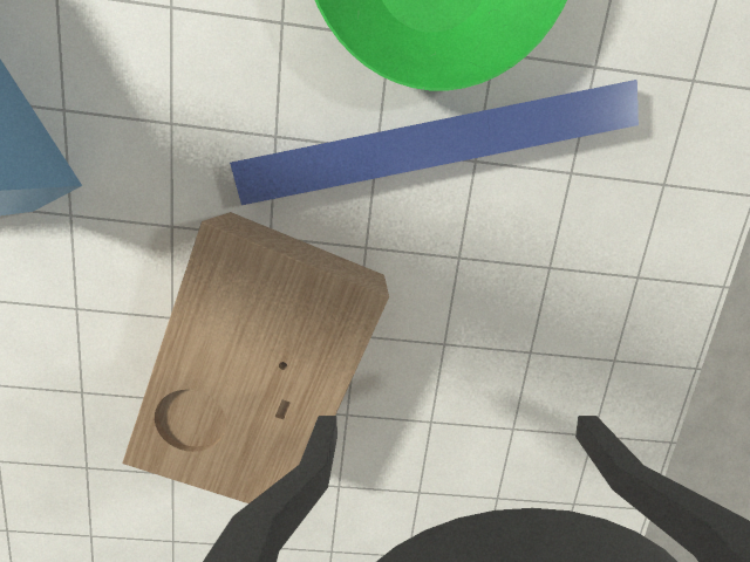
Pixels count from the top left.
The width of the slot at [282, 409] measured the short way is 0.2 inches.
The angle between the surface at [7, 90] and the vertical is 0 deg.
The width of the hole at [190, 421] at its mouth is 1.4 inches.
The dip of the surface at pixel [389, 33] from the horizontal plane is 38 deg.
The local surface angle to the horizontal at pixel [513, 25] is 41 deg.
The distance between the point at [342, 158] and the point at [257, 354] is 4.1 inches.
